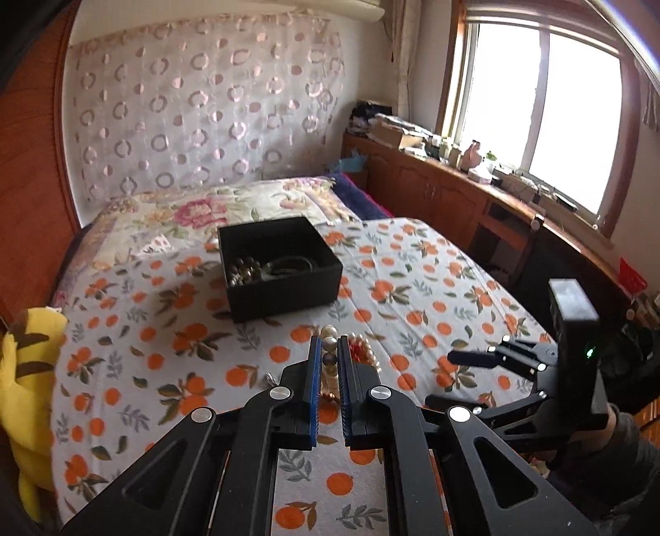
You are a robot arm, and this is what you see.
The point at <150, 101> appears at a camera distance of 45 inches.
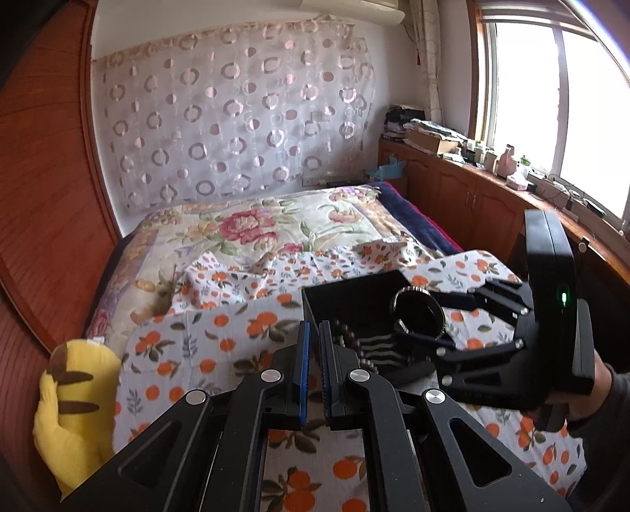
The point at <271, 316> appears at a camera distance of 12 inches.
